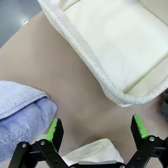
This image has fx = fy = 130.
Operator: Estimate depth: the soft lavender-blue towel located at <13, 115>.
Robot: 156 mm from the camera.
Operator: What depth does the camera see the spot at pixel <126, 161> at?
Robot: The camera is 216 mm from the spot at pixel <126, 161>.
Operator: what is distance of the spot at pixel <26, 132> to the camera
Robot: I'd say 158 mm.
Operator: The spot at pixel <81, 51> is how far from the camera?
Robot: Roughly 119 mm from the viewpoint.
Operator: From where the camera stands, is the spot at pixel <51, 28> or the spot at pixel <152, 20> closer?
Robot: It looks like the spot at pixel <152, 20> is nearer.
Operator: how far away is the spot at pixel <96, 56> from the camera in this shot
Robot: About 249 mm from the camera.
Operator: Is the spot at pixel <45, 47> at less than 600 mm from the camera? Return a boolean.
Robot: True
